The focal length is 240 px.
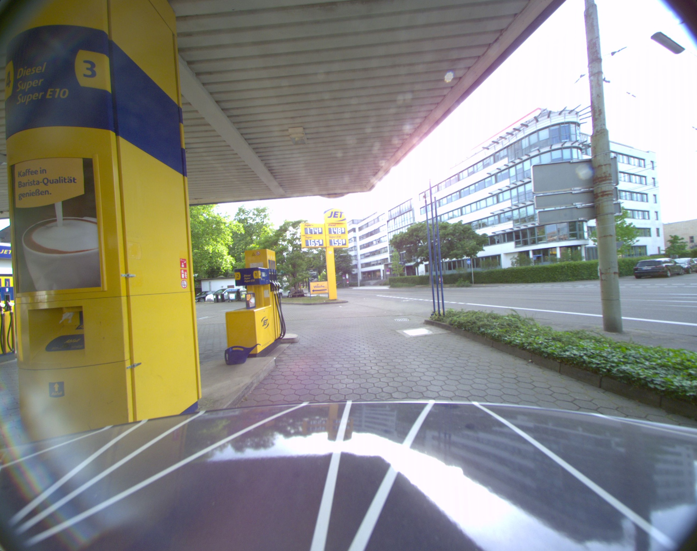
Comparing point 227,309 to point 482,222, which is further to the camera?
point 482,222

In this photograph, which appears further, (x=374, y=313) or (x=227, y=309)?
(x=227, y=309)

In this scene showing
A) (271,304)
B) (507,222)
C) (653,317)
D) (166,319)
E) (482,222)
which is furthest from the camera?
(482,222)

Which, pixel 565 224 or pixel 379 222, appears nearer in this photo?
pixel 565 224

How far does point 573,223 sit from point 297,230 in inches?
944

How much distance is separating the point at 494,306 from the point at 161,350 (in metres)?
14.2

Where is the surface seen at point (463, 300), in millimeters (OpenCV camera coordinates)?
(7738, 1483, 16650)

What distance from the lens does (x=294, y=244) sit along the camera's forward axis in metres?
26.4

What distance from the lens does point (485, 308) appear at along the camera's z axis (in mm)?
12554

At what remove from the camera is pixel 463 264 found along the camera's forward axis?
44.2 meters

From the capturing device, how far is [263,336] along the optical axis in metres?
5.06

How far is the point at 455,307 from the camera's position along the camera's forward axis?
547 inches

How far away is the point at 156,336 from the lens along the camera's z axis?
7.47ft

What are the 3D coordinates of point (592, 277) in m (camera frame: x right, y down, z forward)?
(23.22, -0.10, 23.42)

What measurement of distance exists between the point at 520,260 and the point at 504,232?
20.3ft

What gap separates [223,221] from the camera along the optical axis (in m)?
35.4

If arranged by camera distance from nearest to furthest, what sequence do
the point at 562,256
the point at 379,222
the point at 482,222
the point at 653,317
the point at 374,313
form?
the point at 653,317, the point at 374,313, the point at 562,256, the point at 482,222, the point at 379,222

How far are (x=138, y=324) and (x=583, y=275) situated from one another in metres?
32.5

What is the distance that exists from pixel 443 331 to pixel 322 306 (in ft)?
40.4

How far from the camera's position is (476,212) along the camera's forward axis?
134 ft

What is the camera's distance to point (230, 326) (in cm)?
462

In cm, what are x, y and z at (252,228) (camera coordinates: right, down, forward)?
(-2299, -1168, 5763)

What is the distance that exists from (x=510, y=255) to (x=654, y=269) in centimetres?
1655
